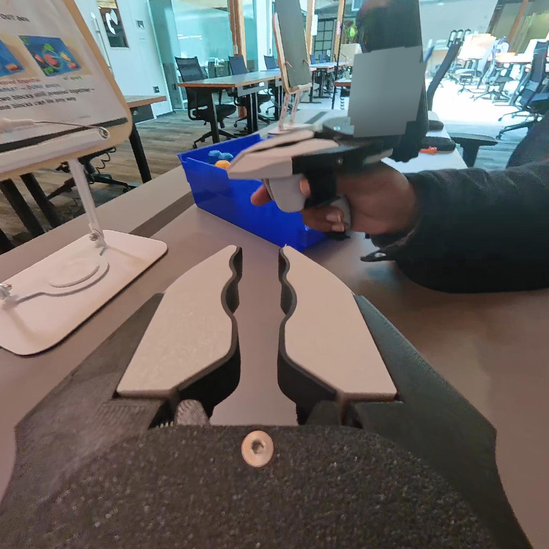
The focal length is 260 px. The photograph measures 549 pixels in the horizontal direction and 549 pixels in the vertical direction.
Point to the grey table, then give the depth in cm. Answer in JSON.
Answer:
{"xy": [456, 344], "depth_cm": 27.7}

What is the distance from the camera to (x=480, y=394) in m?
0.238

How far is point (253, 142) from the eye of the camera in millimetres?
578

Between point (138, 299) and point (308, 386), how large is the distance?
1.029 ft

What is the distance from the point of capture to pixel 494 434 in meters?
0.207

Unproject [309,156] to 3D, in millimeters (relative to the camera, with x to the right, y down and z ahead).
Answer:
(25, -93, 202)

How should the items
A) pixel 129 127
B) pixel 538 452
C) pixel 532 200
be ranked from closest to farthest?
pixel 538 452
pixel 532 200
pixel 129 127

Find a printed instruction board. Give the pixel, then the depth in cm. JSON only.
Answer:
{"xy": [17, 57], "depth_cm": 24.6}

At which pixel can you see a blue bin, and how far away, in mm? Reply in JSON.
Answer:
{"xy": [243, 202], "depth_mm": 410}

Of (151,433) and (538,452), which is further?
(538,452)

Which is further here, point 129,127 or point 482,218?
point 129,127

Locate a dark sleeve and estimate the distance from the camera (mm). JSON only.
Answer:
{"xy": [490, 226], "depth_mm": 284}

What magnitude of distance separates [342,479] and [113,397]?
51mm

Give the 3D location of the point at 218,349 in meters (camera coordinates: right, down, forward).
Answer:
(-0.016, 0.021, 0.073)

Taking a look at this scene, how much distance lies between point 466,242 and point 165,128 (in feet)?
18.394

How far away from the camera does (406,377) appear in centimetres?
6.9

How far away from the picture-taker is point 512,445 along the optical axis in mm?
208

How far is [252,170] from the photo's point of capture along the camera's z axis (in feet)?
0.690

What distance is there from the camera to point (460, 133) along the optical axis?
116.9cm

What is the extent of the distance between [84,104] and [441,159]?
87.9 cm

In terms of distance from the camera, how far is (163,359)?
0.069 m
